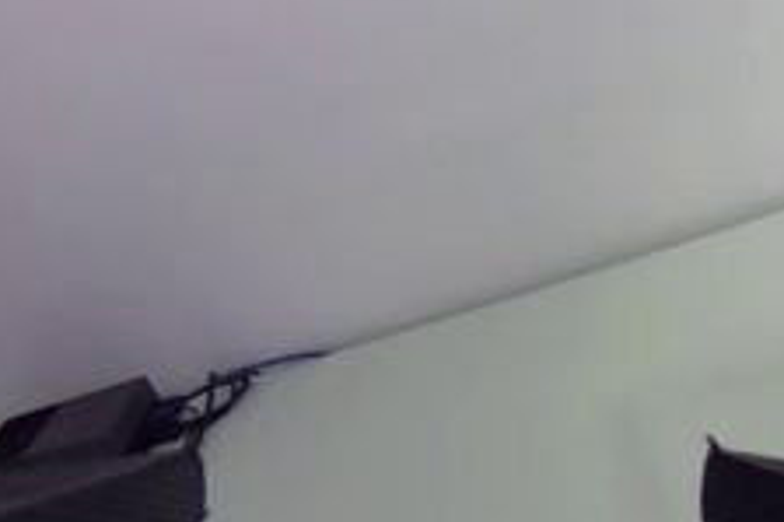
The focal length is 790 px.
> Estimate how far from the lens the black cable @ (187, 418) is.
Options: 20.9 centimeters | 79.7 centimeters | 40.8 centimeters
79.7 centimeters
